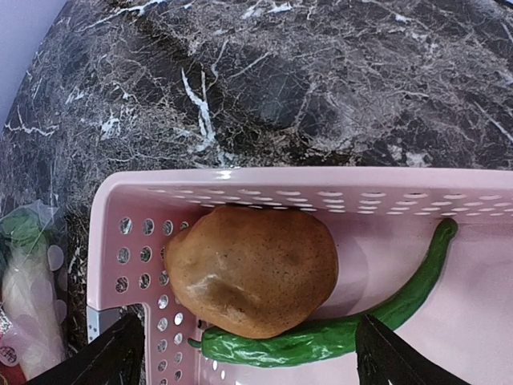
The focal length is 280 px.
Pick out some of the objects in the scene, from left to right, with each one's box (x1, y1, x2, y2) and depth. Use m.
- vegetable in plastic bag: [0, 201, 66, 380], 0.191 m
- pink plastic basket: [87, 168, 513, 385], 0.142 m
- brown potato: [164, 206, 338, 338], 0.111 m
- green cucumber: [188, 218, 458, 368], 0.123 m

